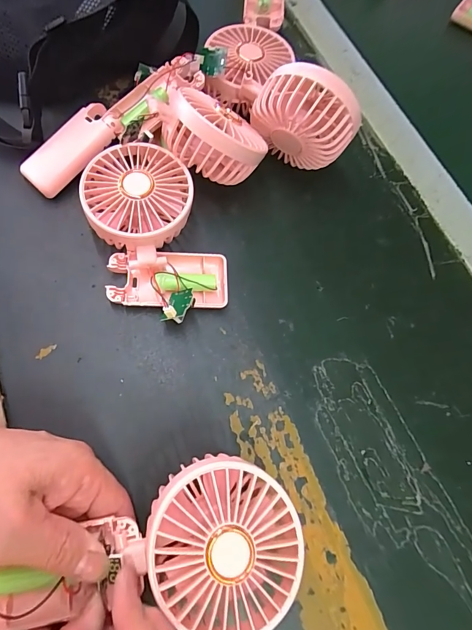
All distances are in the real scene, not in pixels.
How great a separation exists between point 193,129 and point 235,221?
0.300 ft

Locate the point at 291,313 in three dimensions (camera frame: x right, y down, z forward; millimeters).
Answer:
(41, -4, 308)

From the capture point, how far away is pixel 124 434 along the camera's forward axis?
0.850 ft

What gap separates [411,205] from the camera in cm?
35.1

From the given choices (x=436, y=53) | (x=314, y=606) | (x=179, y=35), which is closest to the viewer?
(x=314, y=606)

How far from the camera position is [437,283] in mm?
337

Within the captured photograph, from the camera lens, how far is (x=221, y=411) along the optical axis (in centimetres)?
27.8

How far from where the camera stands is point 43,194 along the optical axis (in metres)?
0.28

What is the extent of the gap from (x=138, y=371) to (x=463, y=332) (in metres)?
0.26

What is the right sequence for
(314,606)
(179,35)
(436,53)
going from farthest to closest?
(436,53)
(179,35)
(314,606)

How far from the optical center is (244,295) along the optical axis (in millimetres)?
303

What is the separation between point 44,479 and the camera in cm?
18.8

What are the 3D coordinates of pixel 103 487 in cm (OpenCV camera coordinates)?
(-8.1, 10.1, 21.6)

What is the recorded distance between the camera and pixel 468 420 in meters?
0.31

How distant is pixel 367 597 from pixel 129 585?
6.24 inches

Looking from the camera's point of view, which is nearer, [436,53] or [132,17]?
[132,17]

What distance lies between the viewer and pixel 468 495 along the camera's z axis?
297 mm

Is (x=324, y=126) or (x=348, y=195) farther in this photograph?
(x=348, y=195)

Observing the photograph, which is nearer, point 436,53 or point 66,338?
point 66,338

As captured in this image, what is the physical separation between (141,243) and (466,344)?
27.2 centimetres

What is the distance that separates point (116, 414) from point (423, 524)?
22.4cm

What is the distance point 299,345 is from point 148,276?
135mm

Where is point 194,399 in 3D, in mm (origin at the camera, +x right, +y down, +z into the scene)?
(-35, 61, 276)
